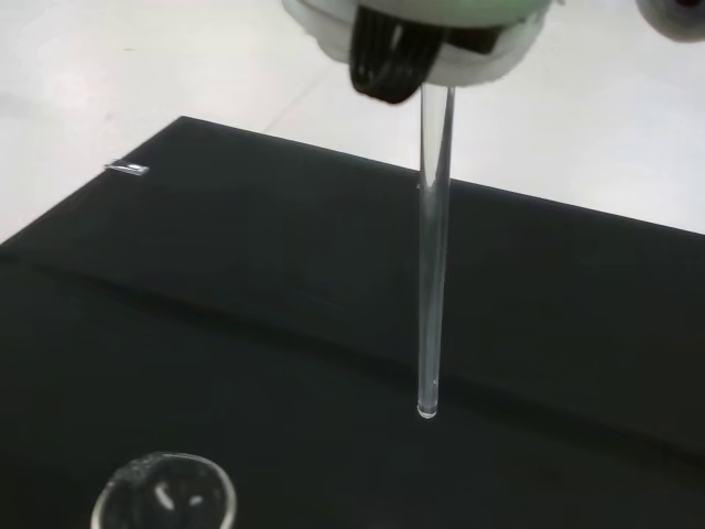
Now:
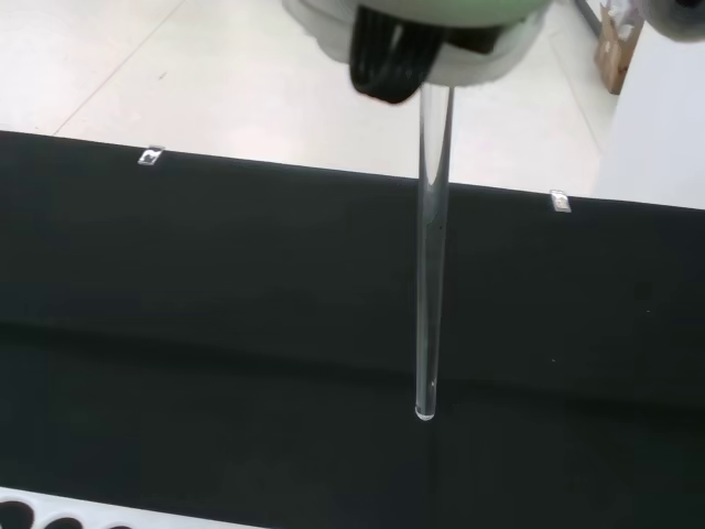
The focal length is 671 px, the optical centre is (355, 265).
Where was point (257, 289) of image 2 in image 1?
[561, 341]
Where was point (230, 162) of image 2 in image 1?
[509, 195]
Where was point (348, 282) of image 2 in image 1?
[660, 348]
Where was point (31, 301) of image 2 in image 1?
[341, 320]
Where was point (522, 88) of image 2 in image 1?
out of view
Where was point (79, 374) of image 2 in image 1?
[399, 406]
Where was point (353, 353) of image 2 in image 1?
[682, 434]
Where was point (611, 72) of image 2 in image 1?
out of view
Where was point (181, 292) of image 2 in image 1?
[482, 332]
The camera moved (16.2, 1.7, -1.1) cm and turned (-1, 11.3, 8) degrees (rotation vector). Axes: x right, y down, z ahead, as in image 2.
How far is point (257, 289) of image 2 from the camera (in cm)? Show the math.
In image 1: (561, 341)
Lens distortion: small
With the camera's turn undone = (561, 341) rotated by (1, -11.3, -8) degrees = (430, 307)
Parallax in x = 430 - 257 = 173 px
Pixels from centre = 430 - 355 = 75 px
Depth = (focal length × move right - pixels from centre × move ahead) / parallax = (671 × 16.2 - 75 × (-1.1)) / 173 = (10870.2 - (-82.5)) / 173 = 10952.7 / 173 = 63.3 cm
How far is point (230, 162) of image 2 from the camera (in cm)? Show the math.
In image 1: (509, 195)
Lens distortion: small
With the camera's turn undone = (509, 195) rotated by (1, -11.3, -8) degrees = (363, 174)
Parallax in x = 363 - 230 = 133 px
Pixels from centre = 363 - 355 = 8 px
Depth = (focal length × move right - pixels from centre × move ahead) / parallax = (671 × 16.2 - 8 × (-1.1)) / 133 = (10870.2 - (-8.8)) / 133 = 10879 / 133 = 81.8 cm
